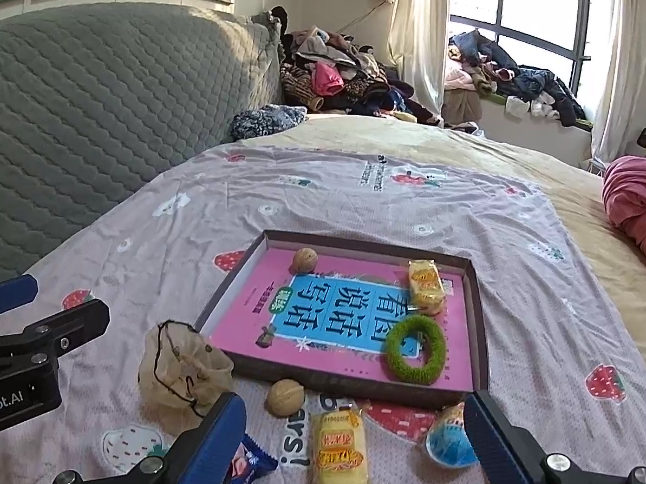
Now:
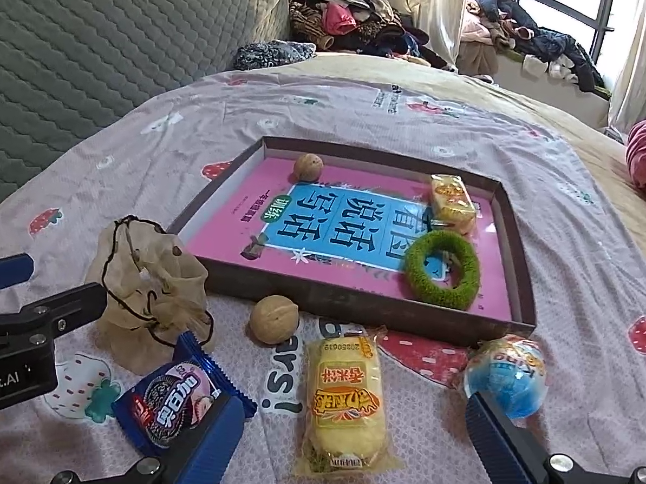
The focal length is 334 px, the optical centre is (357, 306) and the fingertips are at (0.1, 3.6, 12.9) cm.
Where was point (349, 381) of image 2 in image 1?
[342, 443]
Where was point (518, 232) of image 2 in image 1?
[482, 308]
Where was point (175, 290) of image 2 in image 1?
[209, 378]
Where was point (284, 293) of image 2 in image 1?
[292, 377]
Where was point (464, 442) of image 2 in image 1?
[430, 482]
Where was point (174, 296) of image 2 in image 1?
[208, 382]
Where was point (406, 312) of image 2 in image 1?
[387, 387]
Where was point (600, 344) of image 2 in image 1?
[553, 397]
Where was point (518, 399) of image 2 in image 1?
[463, 452]
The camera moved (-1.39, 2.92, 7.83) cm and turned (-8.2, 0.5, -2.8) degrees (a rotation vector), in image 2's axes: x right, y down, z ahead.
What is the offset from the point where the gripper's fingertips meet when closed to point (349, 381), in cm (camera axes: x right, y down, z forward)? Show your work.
Same point in image 1: (342, 443)
Lens distortion: too large to triangulate
Estimated depth ≈ 17.9 cm
Right of the camera = (x - centre x) × depth / focal length = (349 - 357) × 17.9 / 334 = -0.4 cm
Down from the camera = (y - centre y) × depth / focal length = (381 - 306) × 17.9 / 334 = 4.0 cm
Offset = (right, down, depth) - fingertips = (-0.4, 4.0, 17.9) - (0.1, 3.6, 12.9) = (-0.5, 0.4, 5.0) cm
Between the fingers? no
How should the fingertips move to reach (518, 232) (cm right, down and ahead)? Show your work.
Same point in image 1: (482, 308)
Lens distortion: too large to triangulate
Estimated depth ≈ 29.2 cm
Right of the camera ≈ 15.7 cm
Down from the camera ≈ -7.2 cm
Offset = (right, down, depth) - fingertips = (15.7, -7.2, 29.2) - (0.1, 3.6, 12.9) = (15.6, -10.8, 16.3) cm
Between the fingers? no
